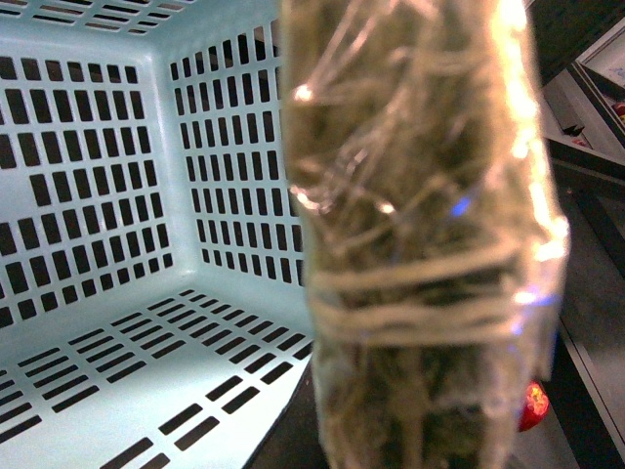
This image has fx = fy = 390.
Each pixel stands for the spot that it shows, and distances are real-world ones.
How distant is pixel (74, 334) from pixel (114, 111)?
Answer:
172 millimeters
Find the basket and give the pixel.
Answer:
(99, 195)
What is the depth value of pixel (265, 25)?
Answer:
255 millimeters
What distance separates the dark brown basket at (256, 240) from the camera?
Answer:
No dark brown basket in view, so I can't say.
